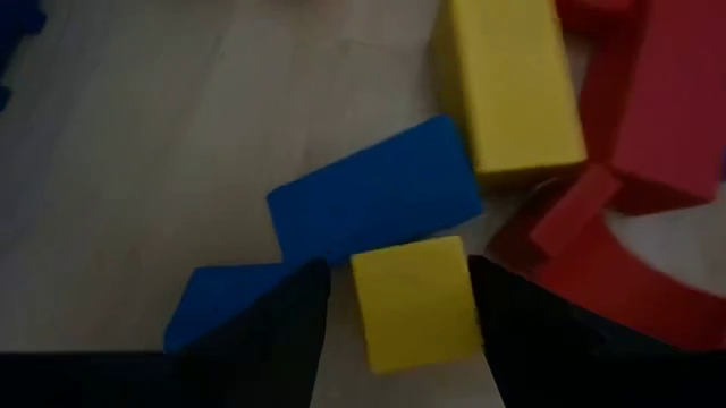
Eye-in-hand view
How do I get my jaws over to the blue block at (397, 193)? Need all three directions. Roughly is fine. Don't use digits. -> Left by zero centimetres, up by two centimetres, forward by one centimetre
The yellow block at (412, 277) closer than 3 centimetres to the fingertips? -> Yes
